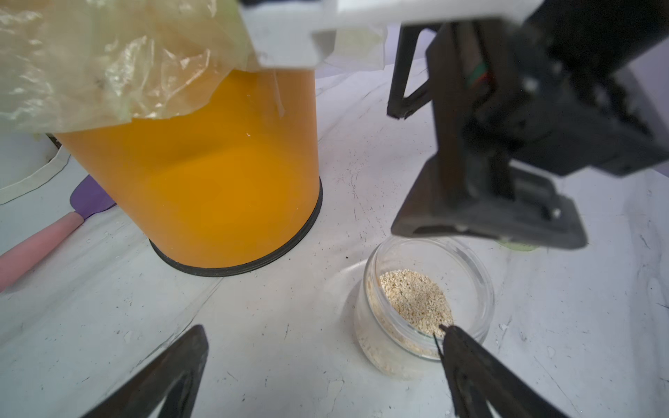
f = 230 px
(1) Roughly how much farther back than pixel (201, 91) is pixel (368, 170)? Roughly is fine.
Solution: 270 mm.
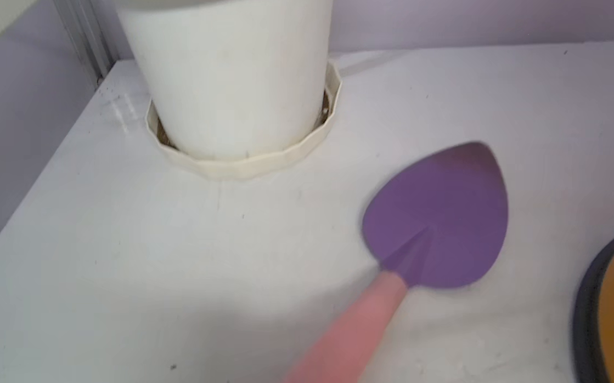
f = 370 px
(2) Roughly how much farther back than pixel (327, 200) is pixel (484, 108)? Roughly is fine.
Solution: 59 mm.
